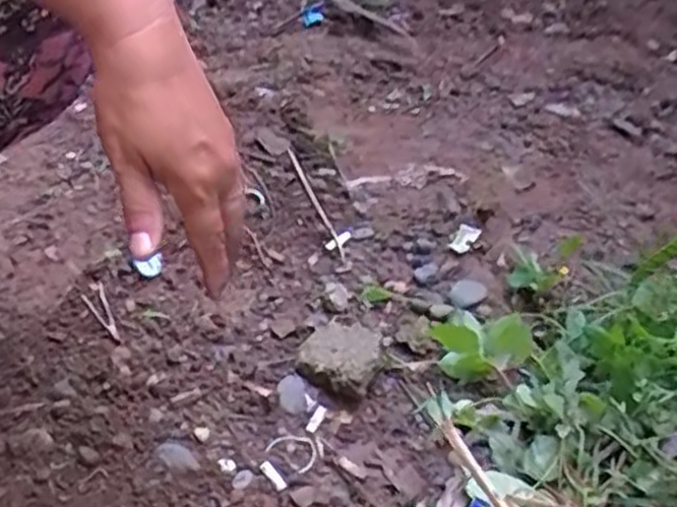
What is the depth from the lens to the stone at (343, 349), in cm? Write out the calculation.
Edge pixels: (297, 354), (381, 354)
Actual span across the view ≈ 7.0 cm
Span in pixels = 381 − 297 = 84 px
Focal length ≈ 740 px
Distance from the camera = focal length × actual span ÷ span in pixels = 740 × 7.0 ÷ 84 = 61.7 cm
